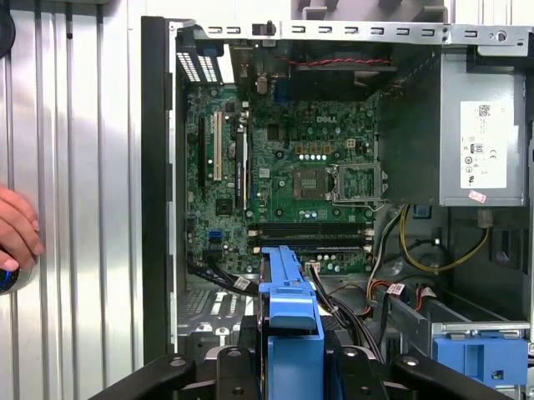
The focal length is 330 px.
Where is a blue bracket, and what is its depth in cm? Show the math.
Position in the image: (295, 353)
Edge pixels: (270, 325), (320, 321)
Apparent span = √((320 − 270)² + (325 − 321)²) = 50 px
Actual span ≈ 2.0 cm
Distance from the camera = focal length × actual span / apparent span = 330 × 2.0 / 50 = 13.2 cm
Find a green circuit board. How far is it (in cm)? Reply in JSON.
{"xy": [299, 137], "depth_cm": 43.0}
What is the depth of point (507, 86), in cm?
29.4
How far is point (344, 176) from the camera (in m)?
0.432
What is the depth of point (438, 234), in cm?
44.8
